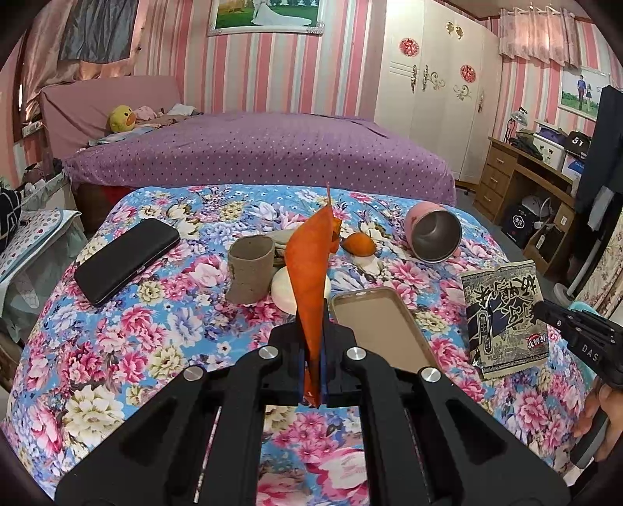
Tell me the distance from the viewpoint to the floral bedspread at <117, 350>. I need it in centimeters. The camera is 15.0 centimeters from the floral bedspread at <117, 350>.
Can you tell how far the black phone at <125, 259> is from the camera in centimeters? About 22.7 centimeters.
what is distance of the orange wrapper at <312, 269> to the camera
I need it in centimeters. Roughly 8.9 centimeters from the viewpoint.
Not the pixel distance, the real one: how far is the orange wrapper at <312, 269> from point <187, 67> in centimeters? It comes to 322.1 centimeters.
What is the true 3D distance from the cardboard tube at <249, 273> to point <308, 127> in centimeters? 128.4 centimeters
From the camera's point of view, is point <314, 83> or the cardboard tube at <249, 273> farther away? Point <314, 83>, it's more distant.
